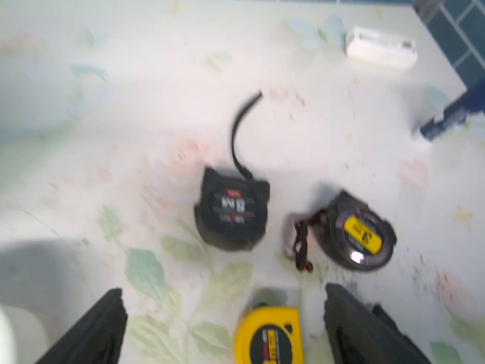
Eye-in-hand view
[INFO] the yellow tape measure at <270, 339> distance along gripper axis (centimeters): 4.6
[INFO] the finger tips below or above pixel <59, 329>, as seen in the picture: above
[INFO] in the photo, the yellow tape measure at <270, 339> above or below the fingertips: below
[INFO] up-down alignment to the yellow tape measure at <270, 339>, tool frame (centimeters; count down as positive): 11.0
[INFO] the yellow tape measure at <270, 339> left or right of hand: right
